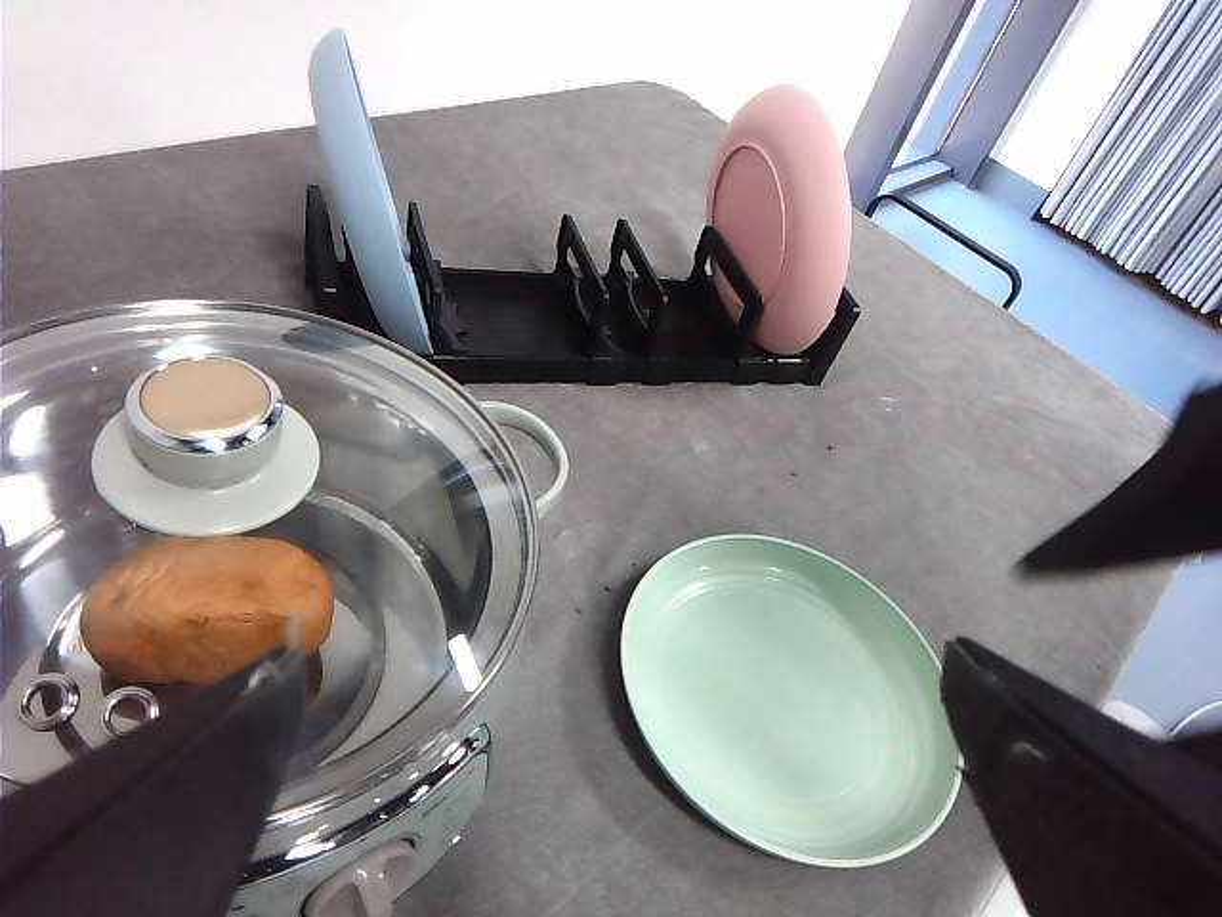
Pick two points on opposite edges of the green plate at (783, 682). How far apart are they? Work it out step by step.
Actual size ~ 20.2 cm
Opposite edges: (655, 565), (926, 836)
Size in the image = sqrt((926 - 655)**2 + (836 - 565)**2) = 383 px
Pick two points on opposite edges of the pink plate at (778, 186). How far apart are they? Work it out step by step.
Actual size ~ 17.8 cm
Opposite edges: (743, 107), (829, 321)
Size in the image = sqrt((829 - 743)**2 + (321 - 107)**2) = 231 px
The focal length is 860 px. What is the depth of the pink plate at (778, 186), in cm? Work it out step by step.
Distance = focal length * actual size / size in the image = 860 * 17.8 / 231 = 66.3 cm
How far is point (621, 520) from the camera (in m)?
0.569
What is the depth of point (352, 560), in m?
0.445
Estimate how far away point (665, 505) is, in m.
0.591
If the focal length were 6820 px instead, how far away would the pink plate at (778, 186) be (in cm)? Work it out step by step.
Distance = focal length * actual size / size in the image = 6820 * 17.8 / 231 = 525.5 cm
